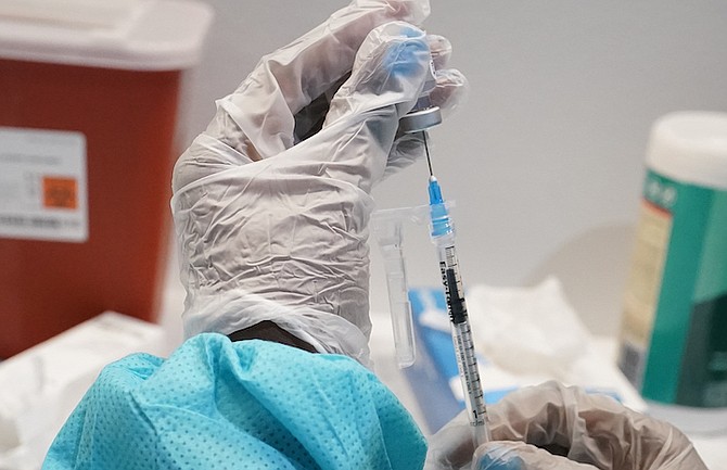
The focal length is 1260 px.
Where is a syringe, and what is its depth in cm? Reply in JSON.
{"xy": [457, 309], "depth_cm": 41.4}
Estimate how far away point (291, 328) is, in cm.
37.6
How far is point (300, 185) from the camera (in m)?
0.384
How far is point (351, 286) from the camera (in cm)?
38.8
